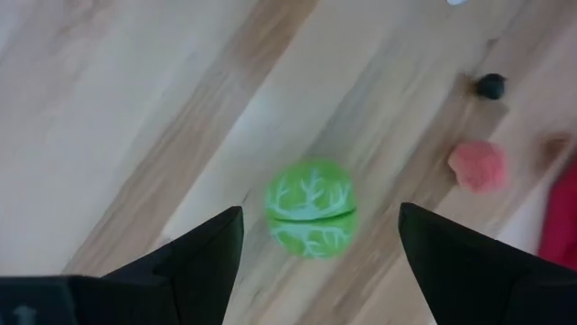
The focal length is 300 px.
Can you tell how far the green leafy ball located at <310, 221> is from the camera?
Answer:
5.7 inches
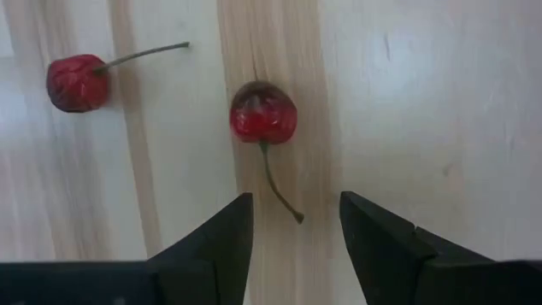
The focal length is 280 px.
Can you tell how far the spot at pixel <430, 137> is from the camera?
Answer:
4.2 inches
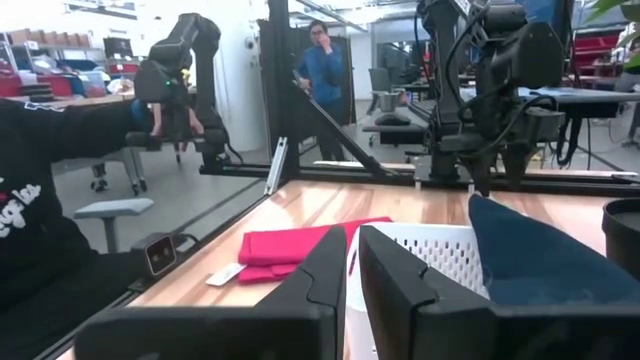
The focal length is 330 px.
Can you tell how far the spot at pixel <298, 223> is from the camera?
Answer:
23.0 inches
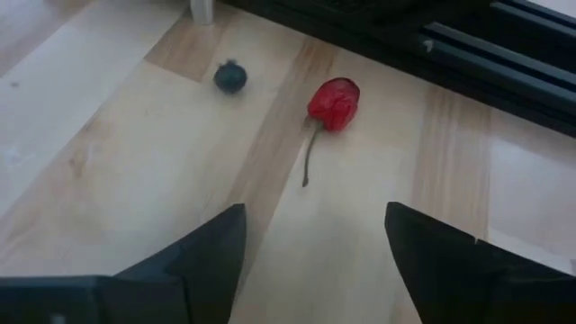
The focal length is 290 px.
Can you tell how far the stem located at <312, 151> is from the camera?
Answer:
5.1 inches
